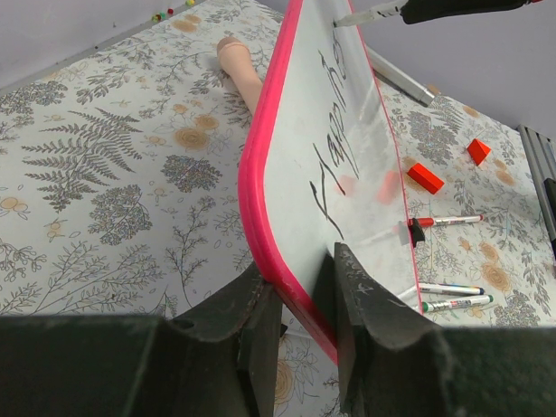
**Which of the marker seen at x=463, y=303 and the whiteboard seen at x=322, y=197 is closer to the fingertips? Return JSON.**
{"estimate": "whiteboard"}

